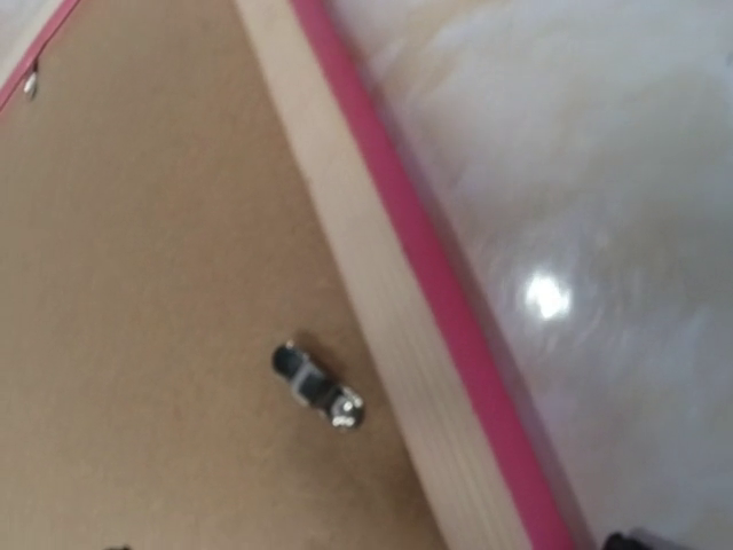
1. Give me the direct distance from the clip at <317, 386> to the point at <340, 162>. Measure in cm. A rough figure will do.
5
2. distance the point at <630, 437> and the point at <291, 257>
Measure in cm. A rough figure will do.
9
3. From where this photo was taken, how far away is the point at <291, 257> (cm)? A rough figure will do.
14
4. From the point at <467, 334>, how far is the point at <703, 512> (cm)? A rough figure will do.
5
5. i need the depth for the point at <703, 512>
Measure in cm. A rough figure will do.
9
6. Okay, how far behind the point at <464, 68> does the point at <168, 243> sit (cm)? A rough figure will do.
5
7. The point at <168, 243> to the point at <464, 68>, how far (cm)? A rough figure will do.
10
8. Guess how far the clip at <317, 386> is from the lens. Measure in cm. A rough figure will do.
13
